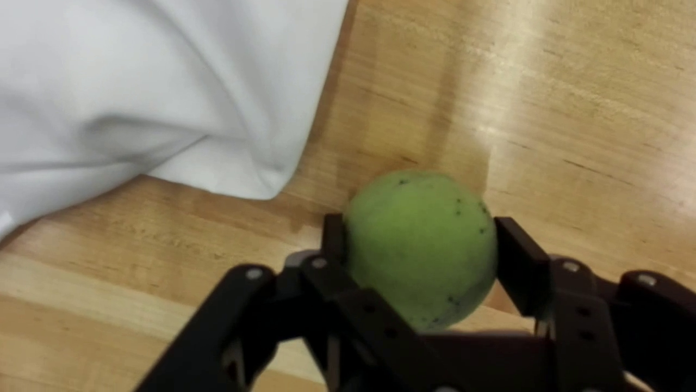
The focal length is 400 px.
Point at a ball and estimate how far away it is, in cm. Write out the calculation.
Pixel: (421, 244)
Edges: (359, 191), (486, 294)
Span in pixels = √((486 - 359)² + (294 - 191)²) = 164 px
True span ≈ 6.1 cm
Distance from the camera = focal length · true span / span in pixels = 400 · 6.1 / 164 = 14.9 cm
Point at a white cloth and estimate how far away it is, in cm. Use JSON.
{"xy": [190, 81], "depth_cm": 14.9}
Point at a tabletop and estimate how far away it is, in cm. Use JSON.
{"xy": [597, 109], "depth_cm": 17.8}
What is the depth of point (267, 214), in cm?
19.6
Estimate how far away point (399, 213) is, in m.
0.14
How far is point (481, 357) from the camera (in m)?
0.09
